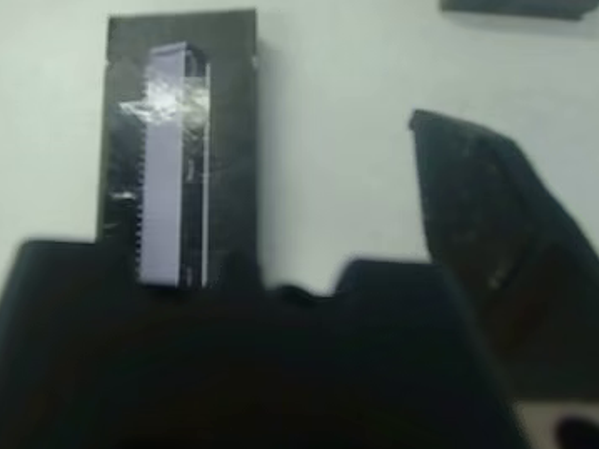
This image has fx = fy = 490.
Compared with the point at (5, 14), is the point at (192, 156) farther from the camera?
No

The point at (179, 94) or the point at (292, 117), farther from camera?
The point at (292, 117), it's more distant.

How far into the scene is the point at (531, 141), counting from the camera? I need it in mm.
Maybe 193 millimetres.

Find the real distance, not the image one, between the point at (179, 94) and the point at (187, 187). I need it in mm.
Roughly 33 millimetres.

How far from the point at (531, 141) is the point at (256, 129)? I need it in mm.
I get 100 millimetres.

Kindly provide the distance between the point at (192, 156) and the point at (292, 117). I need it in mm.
Around 49 millimetres.

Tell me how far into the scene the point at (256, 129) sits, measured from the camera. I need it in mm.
It's roughly 162 millimetres from the lens.

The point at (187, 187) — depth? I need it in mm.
About 159 millimetres.

